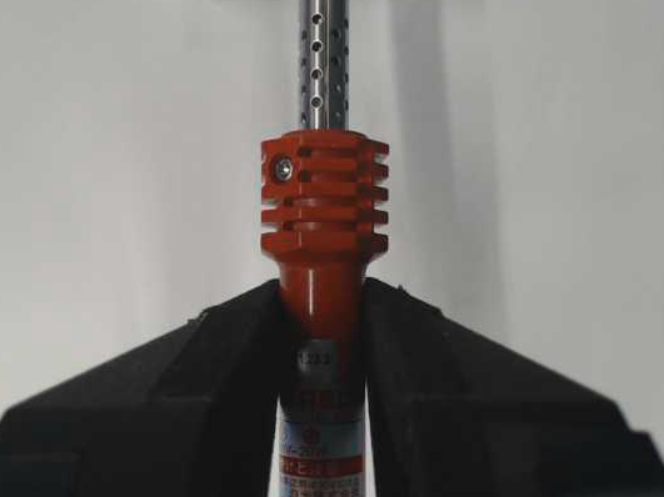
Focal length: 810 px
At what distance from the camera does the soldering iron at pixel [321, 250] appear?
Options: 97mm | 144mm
144mm
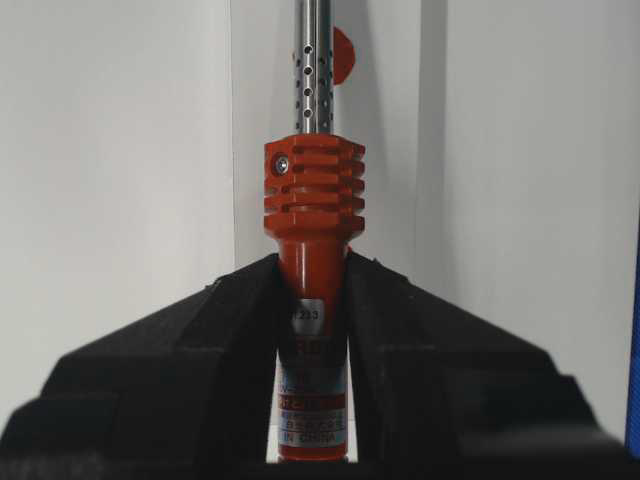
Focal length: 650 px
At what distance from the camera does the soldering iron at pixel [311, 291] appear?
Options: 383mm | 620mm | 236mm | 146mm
146mm
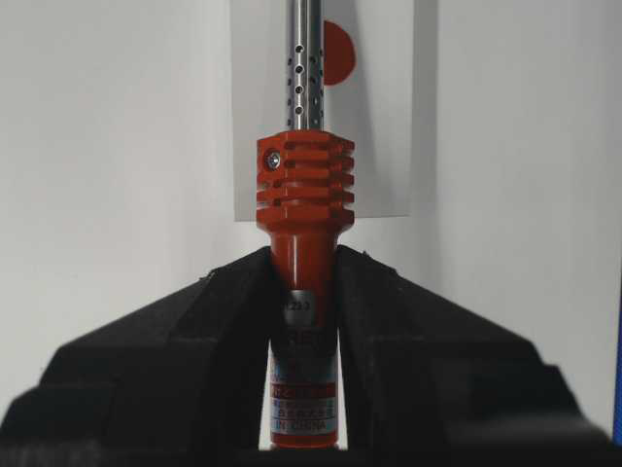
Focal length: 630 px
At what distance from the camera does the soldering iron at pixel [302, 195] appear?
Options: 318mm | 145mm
145mm
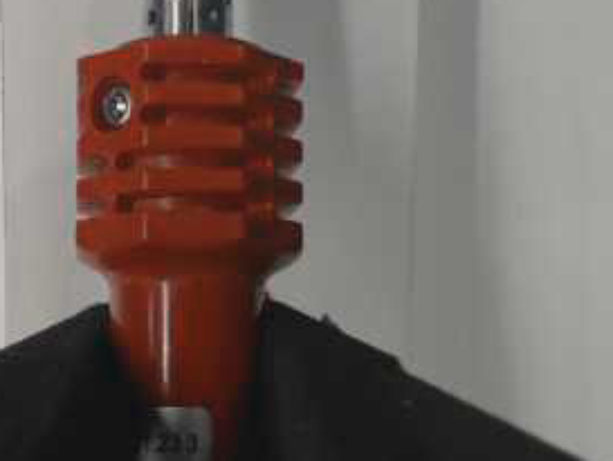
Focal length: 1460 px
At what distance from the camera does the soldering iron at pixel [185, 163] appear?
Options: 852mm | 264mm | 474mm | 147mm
147mm
